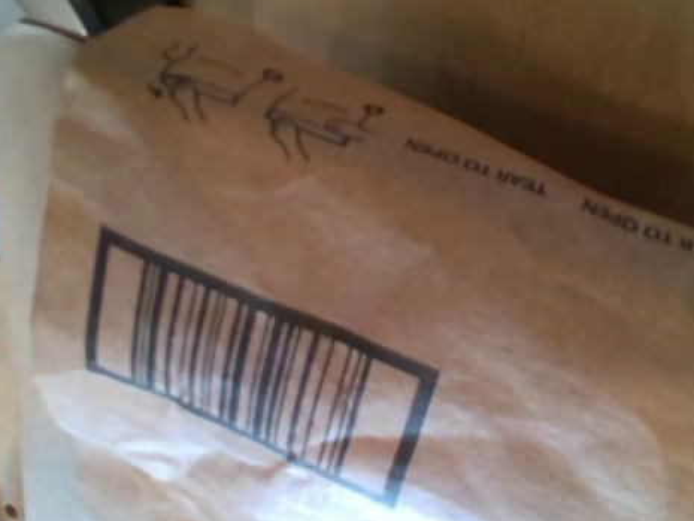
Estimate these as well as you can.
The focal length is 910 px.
**Looking at this photo, what's the depth of the spot at pixel (185, 273)? Answer in cm. A rough figure will do. Number only.**
18

**What's the distance from my viewpoint to the printed barcode at (258, 372)? Answer in cm. A rough figure will do. Number only.**
18

**What distance is the spot at pixel (8, 44) from the camera at? Answer in cm. A rough figure will do. Number only.**
20

**how far the spot at pixel (185, 273) from the spot at pixel (220, 390)
Answer in cm. A rough figure will do. Number only.**
3

**Give the depth of the spot at pixel (73, 396) relative to the camera. Answer in cm. A rough figure will do. Number only.**
22

**What depth would a depth sensor at the camera report for the spot at pixel (497, 469)? Answer in cm. A rough figure will do. Number only.**
17

